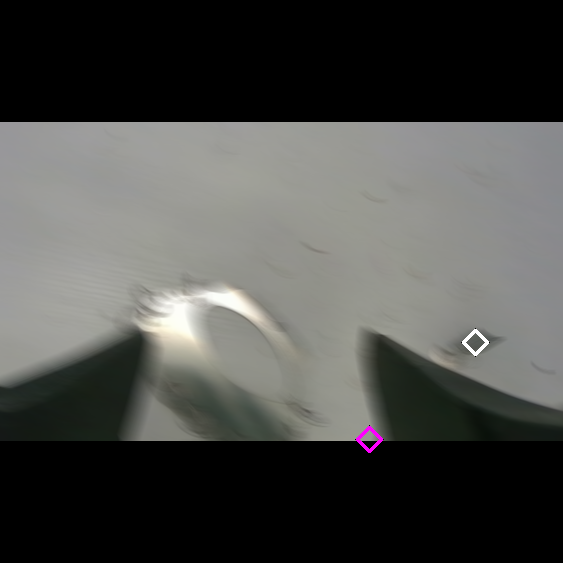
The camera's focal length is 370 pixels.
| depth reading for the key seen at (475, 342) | 41 cm. |
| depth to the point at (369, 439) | 35 cm. |
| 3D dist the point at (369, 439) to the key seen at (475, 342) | 16 cm. |
